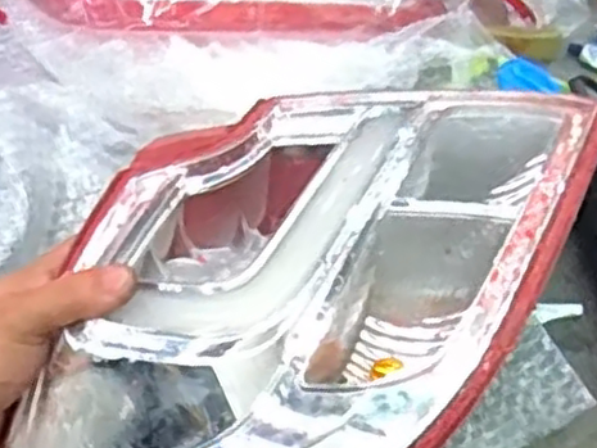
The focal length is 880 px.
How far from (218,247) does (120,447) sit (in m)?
0.141

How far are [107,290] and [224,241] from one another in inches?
4.64

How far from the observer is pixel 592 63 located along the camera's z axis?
0.718 metres

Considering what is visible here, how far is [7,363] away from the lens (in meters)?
0.406

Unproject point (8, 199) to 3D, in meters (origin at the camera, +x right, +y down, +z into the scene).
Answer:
(-0.178, -0.015, 0.535)

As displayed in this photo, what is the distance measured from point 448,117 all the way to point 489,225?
0.097m

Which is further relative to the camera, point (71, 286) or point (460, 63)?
point (460, 63)

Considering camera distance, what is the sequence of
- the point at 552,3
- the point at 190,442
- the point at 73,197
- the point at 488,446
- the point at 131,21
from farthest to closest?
the point at 552,3
the point at 131,21
the point at 73,197
the point at 488,446
the point at 190,442

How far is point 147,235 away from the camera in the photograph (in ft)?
1.497

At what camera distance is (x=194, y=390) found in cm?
39.4

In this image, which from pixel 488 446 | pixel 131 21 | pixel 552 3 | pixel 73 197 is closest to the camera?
pixel 488 446

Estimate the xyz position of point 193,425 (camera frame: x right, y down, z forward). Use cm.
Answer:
(-4.8, 9.2, 39.5)

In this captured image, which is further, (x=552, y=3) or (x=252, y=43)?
(x=552, y=3)

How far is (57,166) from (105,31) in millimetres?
130

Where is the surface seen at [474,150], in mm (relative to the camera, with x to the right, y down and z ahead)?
(106, -44, 533)

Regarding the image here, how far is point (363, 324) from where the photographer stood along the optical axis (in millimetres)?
472

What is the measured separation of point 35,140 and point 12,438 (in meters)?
0.213

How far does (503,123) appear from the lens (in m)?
0.546

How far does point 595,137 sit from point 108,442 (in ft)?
1.065

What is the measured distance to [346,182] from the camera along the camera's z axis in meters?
0.474

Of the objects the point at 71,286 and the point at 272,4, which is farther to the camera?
the point at 272,4

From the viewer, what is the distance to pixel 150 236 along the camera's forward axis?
0.457 m

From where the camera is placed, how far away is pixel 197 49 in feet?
2.182
